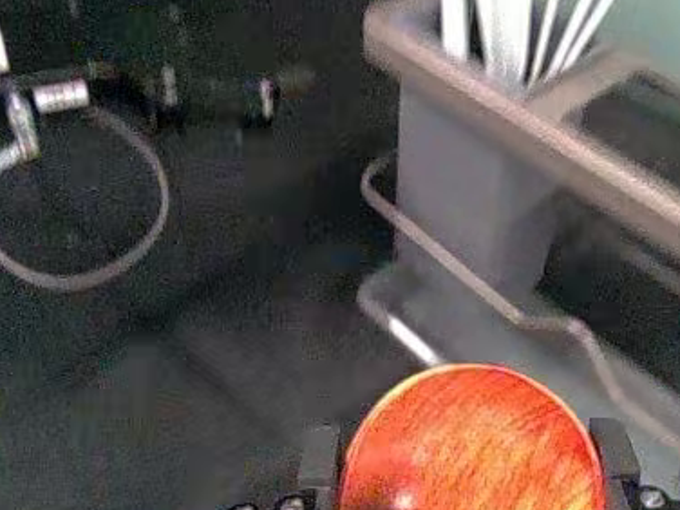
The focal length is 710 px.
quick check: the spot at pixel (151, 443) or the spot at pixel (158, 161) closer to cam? the spot at pixel (151, 443)
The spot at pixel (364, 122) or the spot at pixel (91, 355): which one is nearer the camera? the spot at pixel (91, 355)
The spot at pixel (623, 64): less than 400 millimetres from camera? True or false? true
